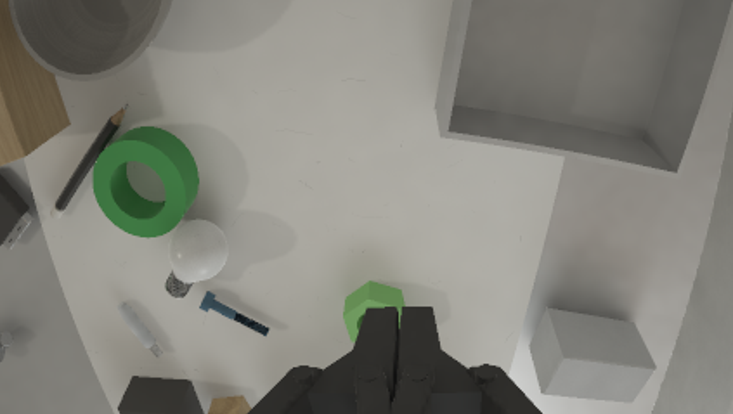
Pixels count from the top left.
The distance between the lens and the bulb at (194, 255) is 24.4 cm.
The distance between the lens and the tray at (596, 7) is 20.1 cm.
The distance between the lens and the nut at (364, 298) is 26.9 cm.
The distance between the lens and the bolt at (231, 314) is 28.9 cm.
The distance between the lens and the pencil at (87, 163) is 25.0 cm.
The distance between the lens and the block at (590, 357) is 24.9 cm.
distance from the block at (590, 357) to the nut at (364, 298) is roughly 12.6 cm
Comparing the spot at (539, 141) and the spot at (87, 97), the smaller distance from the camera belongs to the spot at (539, 141).
